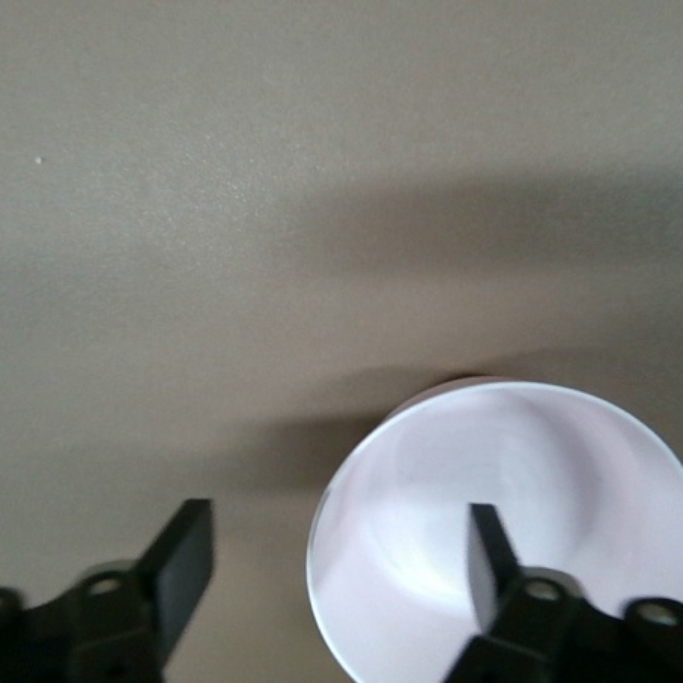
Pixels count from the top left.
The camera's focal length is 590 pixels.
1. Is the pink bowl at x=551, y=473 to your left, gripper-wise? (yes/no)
No.
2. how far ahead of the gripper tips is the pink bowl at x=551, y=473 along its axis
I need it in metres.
0.042
